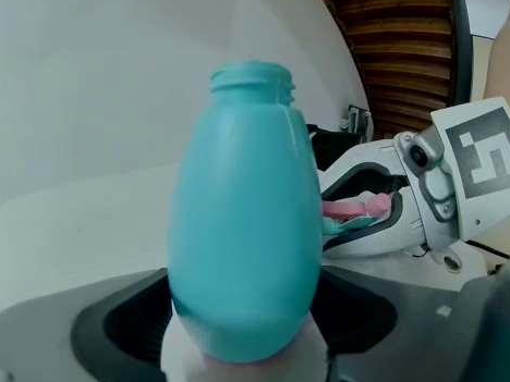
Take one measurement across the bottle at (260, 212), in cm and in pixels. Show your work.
True size: about 6.5 cm
Endpoints: (171, 212), (320, 212)
Apparent size = 320 - 171 = 149 px
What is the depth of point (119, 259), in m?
0.161
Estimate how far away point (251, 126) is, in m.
0.061
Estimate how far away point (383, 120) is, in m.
2.103
